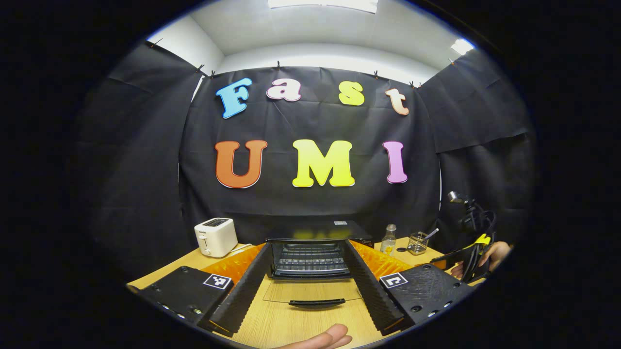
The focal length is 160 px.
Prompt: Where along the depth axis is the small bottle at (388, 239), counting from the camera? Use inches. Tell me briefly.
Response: The small bottle at (388, 239) sits 19.0 inches from the camera.

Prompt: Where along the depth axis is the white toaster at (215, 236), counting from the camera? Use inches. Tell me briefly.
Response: The white toaster at (215, 236) sits 19.7 inches from the camera.

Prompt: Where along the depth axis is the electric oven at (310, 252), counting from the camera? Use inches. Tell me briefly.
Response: The electric oven at (310, 252) sits 22.7 inches from the camera.

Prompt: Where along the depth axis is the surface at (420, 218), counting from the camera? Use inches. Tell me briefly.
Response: The surface at (420, 218) sits 32.5 inches from the camera.

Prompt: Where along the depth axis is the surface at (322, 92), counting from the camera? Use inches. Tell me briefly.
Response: The surface at (322, 92) sits 34.3 inches from the camera.

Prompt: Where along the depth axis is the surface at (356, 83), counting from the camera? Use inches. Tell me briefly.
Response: The surface at (356, 83) sits 34.6 inches from the camera.

